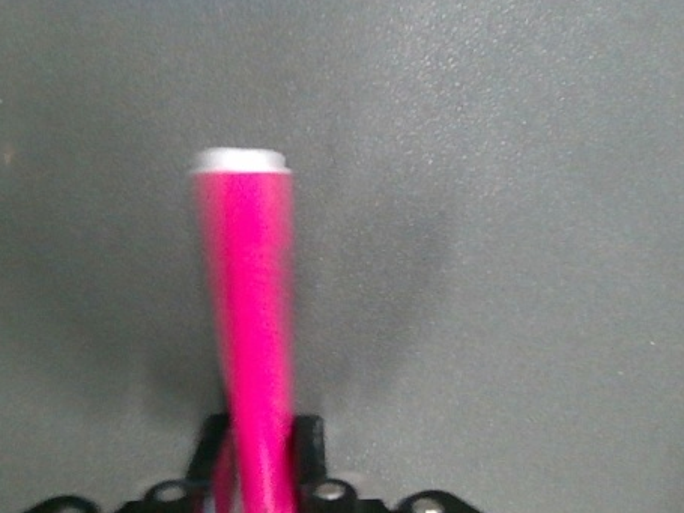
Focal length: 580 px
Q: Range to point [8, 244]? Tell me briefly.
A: I'd say 15.0cm.
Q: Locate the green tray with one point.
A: The camera can't see the green tray from here.
